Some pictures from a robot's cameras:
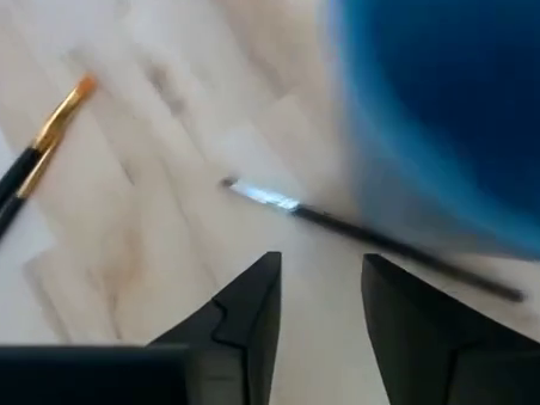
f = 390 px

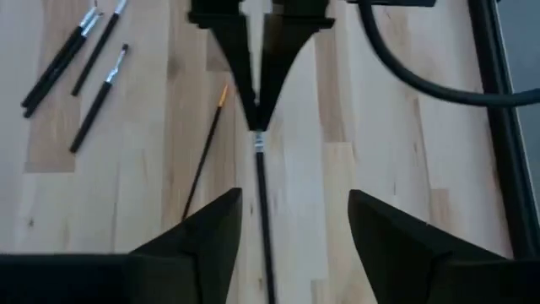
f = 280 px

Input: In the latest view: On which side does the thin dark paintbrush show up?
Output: Left.
